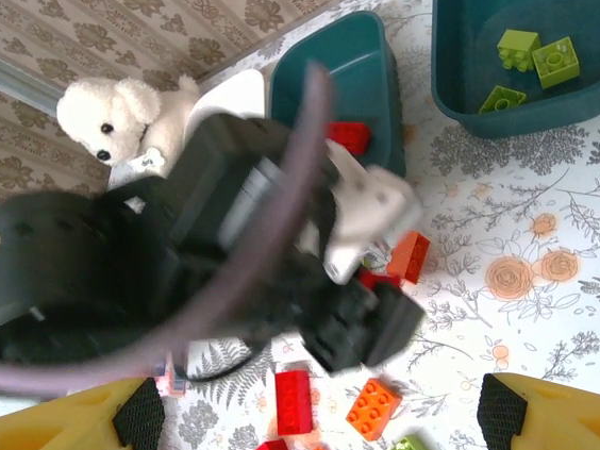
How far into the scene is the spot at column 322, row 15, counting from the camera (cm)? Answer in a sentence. It's roughly 63.9 cm from the lens.
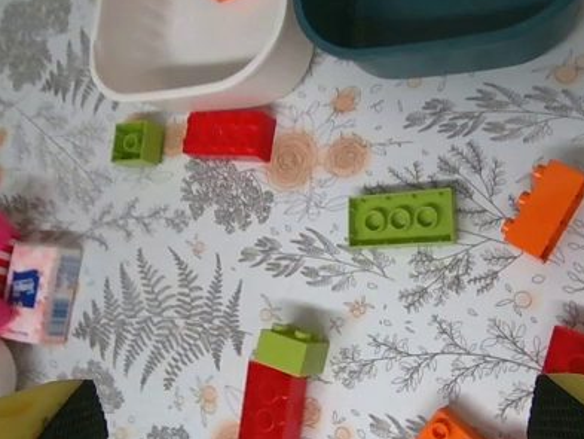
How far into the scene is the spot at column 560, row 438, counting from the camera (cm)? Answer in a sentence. It's roughly 8.5 cm from the lens.
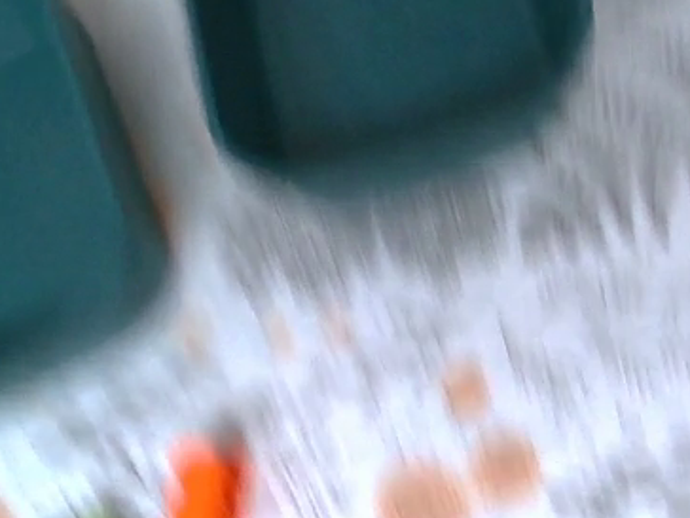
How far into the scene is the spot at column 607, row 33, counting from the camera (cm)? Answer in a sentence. It's roughly 35.1 cm from the lens.
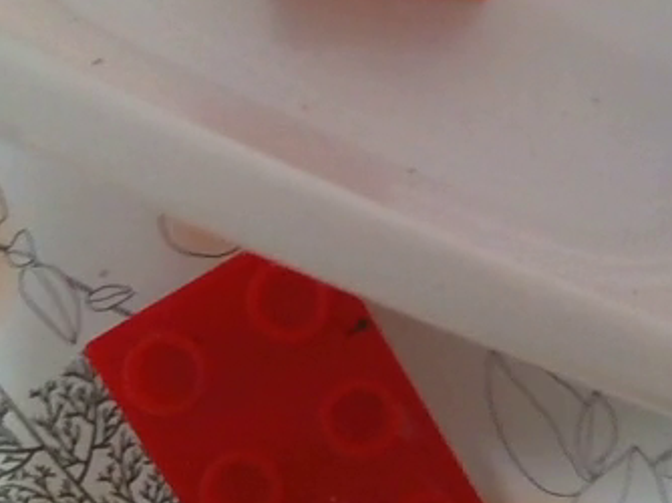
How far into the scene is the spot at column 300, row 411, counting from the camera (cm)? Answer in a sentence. It's roughly 9.4 cm from the lens.
